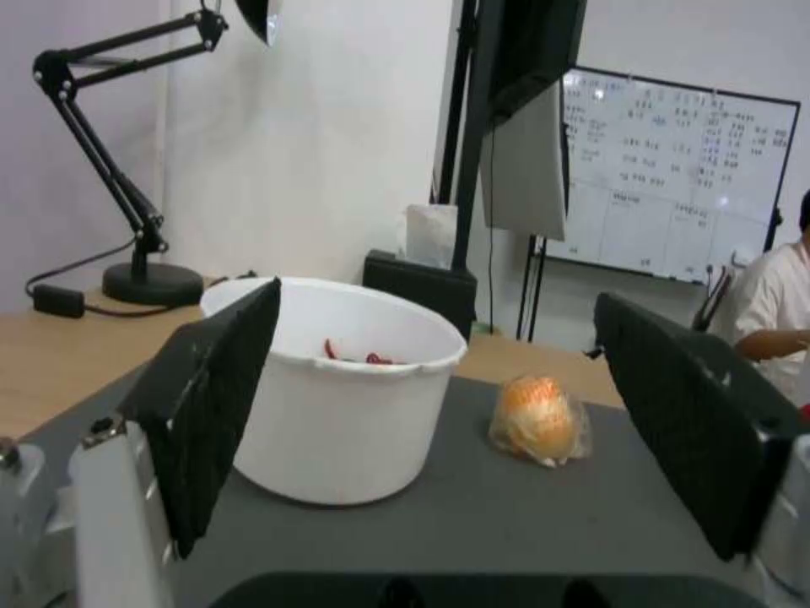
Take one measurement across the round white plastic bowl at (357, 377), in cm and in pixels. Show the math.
Actual size: about 21.3 cm
Edge pixels: (324, 504), (380, 292)
Apparent size = sqrt((380 - 324)^2 + (504 - 292)^2) = 219 px
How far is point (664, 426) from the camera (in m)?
0.097
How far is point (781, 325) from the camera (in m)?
1.823
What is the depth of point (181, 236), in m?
0.838
